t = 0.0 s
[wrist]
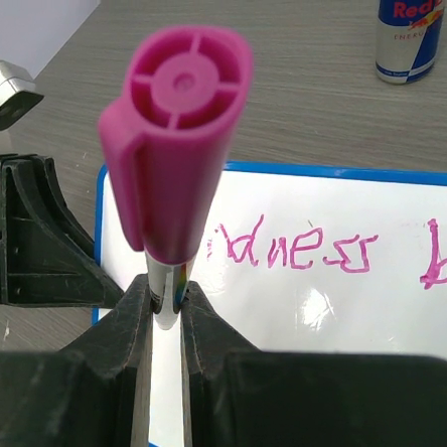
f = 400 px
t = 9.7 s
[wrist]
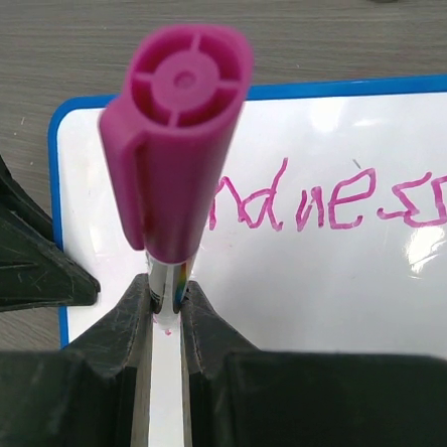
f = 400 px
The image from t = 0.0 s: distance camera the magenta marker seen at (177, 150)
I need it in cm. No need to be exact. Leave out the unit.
5

